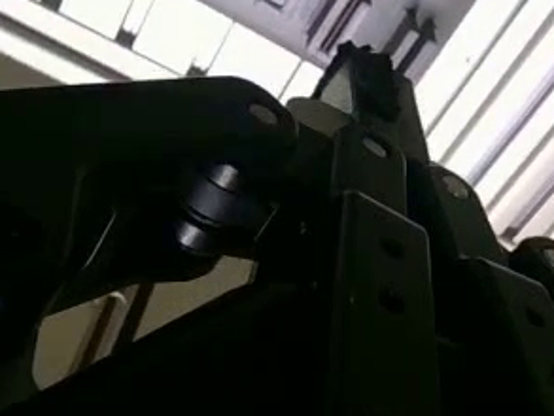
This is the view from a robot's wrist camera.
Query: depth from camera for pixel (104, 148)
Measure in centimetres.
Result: 9.0 centimetres
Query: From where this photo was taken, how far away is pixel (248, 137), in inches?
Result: 4.1 inches
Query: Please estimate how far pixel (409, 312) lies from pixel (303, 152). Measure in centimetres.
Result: 3.9 centimetres
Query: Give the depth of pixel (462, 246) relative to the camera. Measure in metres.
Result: 0.106 metres
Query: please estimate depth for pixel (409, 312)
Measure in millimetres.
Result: 83 millimetres
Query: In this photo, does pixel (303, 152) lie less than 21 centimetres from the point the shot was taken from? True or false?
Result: True
